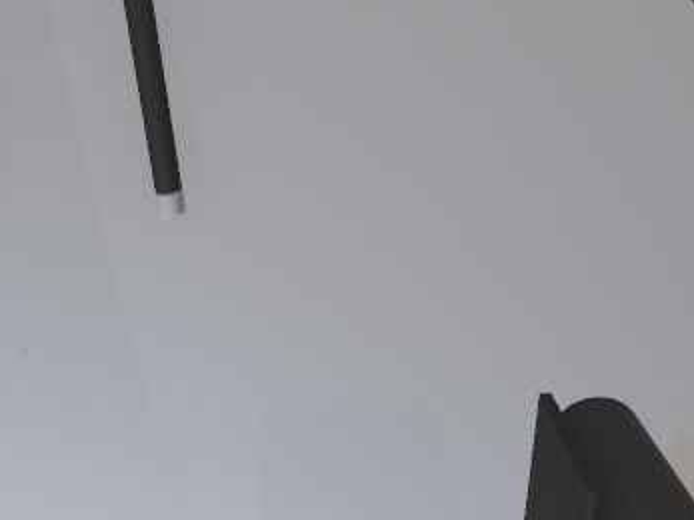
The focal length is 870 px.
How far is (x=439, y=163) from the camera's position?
36.8cm

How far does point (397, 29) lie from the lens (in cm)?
34.1

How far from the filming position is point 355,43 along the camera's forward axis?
1.123 feet

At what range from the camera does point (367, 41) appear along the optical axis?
0.342 m

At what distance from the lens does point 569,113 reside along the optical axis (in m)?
0.363

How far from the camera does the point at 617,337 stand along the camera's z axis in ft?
1.350

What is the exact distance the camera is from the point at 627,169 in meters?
0.376

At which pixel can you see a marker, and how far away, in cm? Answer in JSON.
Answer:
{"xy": [153, 89], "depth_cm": 33.3}

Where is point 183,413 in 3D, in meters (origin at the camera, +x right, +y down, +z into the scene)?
(-0.078, 0.071, 0.414)

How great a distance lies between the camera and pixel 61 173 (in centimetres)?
35.7
